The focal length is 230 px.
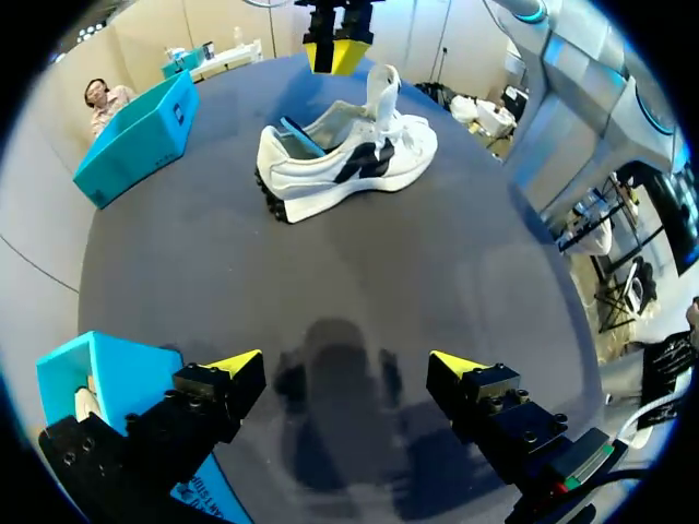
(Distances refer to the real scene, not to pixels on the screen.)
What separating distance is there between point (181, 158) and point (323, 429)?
21.80 inches

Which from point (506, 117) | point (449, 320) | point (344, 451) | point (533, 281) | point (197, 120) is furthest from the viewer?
point (506, 117)

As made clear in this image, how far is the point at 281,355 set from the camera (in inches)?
9.21

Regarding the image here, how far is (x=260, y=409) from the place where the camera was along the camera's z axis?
8.16 inches

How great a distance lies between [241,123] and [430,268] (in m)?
0.488

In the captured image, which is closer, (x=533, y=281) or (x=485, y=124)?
(x=533, y=281)

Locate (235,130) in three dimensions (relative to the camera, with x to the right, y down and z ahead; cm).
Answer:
(-24.4, -29.9, 39.6)

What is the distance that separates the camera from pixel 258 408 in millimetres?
207

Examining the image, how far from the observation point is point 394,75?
0.192m

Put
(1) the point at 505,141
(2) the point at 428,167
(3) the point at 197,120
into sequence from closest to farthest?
(2) the point at 428,167
(3) the point at 197,120
(1) the point at 505,141

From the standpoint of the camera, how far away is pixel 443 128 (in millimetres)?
418

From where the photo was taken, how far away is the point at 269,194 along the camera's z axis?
0.278m

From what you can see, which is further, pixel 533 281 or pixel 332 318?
pixel 533 281

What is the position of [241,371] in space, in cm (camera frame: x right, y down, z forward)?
(-4.1, 4.1, 7.7)

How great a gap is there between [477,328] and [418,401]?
0.116 metres

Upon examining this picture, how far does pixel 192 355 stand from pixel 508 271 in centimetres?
44.7

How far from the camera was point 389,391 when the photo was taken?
0.223m

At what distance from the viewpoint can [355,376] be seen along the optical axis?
0.750 ft

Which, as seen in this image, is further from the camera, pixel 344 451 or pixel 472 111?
pixel 472 111

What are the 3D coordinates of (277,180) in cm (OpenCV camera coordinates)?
(-7.8, -9.8, 24.0)

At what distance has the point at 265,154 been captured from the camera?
219mm

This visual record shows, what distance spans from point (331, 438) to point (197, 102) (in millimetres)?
884

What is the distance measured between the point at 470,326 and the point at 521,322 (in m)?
0.095
